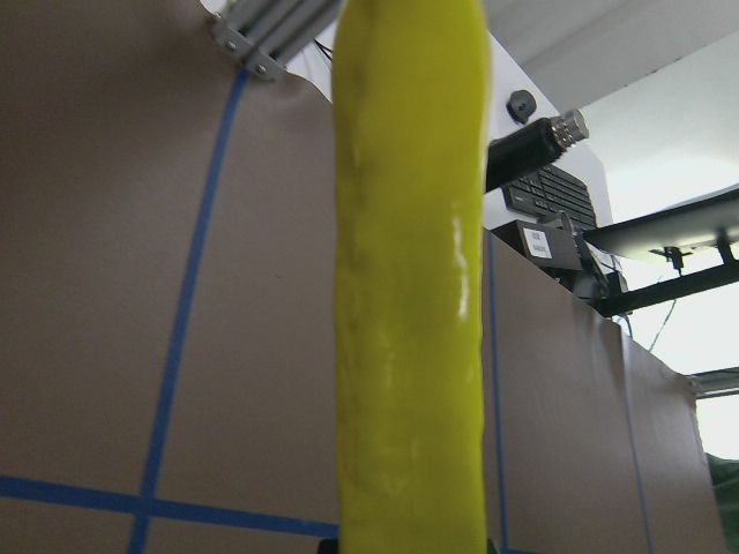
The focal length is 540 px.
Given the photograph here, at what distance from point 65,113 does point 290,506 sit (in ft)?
1.05

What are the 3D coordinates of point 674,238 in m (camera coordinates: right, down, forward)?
(0.541, -0.073, 0.949)

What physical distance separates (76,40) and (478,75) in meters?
0.36

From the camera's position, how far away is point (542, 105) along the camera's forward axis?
1.38 m

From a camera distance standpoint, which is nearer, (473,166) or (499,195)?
(473,166)

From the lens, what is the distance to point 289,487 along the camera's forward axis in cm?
40.5

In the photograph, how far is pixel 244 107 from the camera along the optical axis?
48.0cm

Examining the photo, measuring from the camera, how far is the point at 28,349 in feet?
1.01

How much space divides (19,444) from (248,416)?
0.15m

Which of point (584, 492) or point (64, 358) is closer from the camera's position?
point (64, 358)

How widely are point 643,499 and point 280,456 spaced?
719mm

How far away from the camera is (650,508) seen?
0.87 m

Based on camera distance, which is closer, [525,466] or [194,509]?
[194,509]

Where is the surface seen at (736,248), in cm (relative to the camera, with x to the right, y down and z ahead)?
(69.8, -5.8, 101.8)

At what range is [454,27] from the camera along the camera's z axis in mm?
140

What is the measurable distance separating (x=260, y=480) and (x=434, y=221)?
1.014ft

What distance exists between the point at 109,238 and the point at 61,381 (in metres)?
0.10

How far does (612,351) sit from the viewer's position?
94.8cm

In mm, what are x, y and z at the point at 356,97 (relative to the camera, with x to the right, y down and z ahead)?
(-4, -50, 147)

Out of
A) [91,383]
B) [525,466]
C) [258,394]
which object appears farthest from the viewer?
[525,466]

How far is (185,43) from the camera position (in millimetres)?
452

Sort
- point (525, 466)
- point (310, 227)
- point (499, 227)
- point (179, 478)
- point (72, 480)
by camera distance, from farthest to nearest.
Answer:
point (499, 227) → point (525, 466) → point (310, 227) → point (179, 478) → point (72, 480)

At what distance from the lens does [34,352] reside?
0.31 meters
